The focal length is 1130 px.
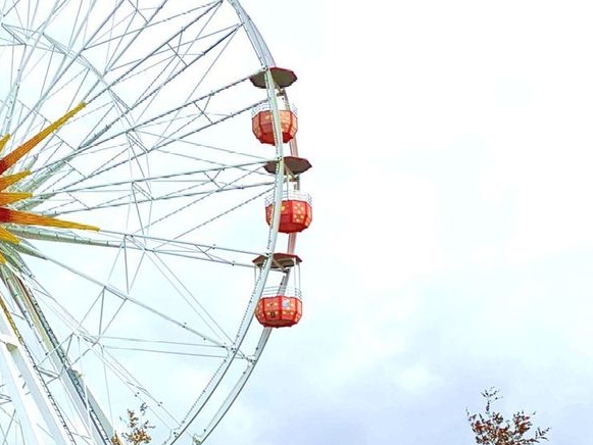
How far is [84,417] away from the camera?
32.5 m

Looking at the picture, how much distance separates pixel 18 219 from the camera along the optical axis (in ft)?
106

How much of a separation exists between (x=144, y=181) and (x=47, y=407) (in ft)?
22.6

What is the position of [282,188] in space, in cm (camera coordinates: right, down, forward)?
(-41, -96, 3217)

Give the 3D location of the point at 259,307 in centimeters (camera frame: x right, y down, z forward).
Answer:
(-100, 232, 3063)

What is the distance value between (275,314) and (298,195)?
370 centimetres

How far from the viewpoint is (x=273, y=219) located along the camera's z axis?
3156cm

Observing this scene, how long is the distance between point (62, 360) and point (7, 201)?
4.88 meters

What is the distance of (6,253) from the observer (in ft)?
109

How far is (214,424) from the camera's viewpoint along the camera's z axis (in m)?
30.1

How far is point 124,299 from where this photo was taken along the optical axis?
31116mm

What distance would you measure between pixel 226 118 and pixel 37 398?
31.2ft

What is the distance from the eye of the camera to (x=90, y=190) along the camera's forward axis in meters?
32.5

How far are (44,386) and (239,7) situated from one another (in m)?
12.2

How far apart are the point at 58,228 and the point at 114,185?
2026mm

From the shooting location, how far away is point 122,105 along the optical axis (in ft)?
108

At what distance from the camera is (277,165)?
106 ft

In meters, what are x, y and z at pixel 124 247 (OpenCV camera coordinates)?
(-4.88, 0.71, 31.76)
